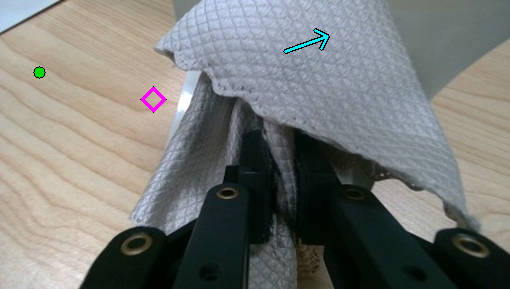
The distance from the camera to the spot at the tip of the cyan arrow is 7.3 cm.
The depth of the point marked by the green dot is 13.7 cm.
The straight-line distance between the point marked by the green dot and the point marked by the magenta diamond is 6.5 cm.
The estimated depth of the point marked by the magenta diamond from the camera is 13.2 cm.
